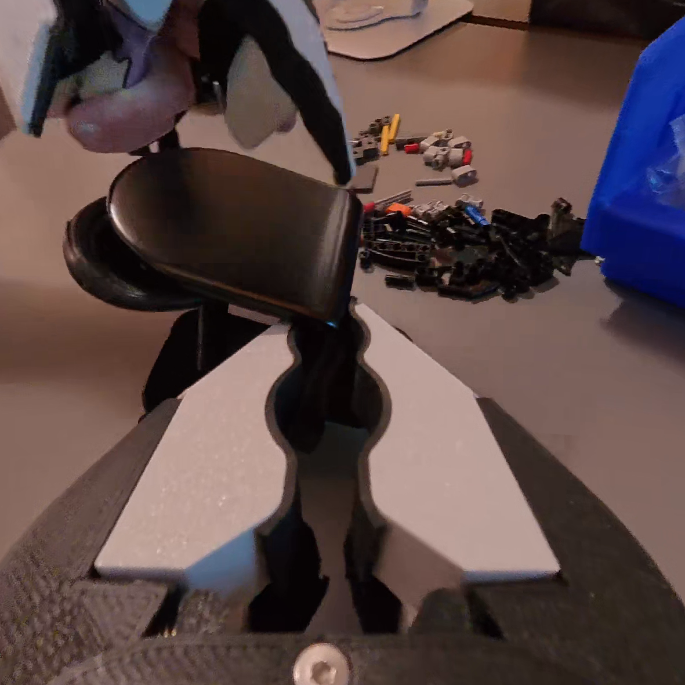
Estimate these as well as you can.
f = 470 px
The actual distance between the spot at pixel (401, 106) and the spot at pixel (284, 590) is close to fifteen inches.
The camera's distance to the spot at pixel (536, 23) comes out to nineteen inches.
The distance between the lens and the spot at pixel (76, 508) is three inches.
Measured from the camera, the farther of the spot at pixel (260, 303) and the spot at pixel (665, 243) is the spot at pixel (665, 243).
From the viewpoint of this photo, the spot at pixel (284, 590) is seven inches away.
